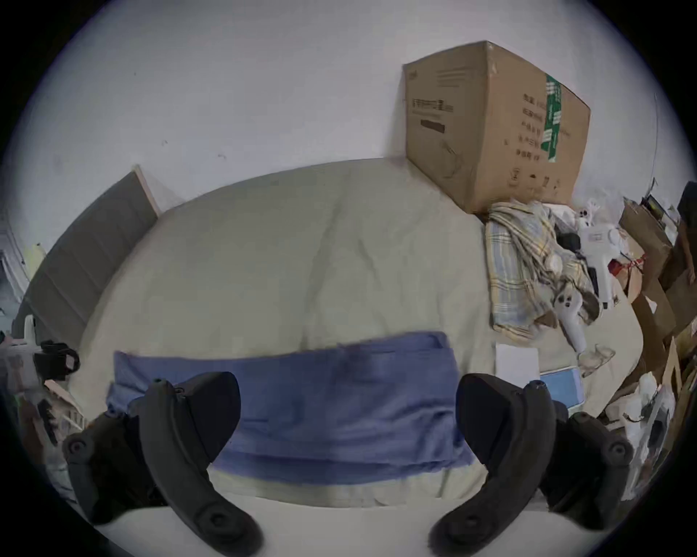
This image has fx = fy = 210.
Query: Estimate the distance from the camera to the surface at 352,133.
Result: 32.4 inches
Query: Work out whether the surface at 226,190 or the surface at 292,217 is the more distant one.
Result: The surface at 226,190
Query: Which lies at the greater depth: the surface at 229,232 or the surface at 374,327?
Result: The surface at 229,232
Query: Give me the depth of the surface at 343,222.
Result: 19.8 inches
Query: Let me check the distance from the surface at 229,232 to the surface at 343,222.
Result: 13.7 inches
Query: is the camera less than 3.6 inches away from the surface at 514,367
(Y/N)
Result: N
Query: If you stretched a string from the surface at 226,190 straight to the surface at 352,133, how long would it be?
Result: 26.4 inches
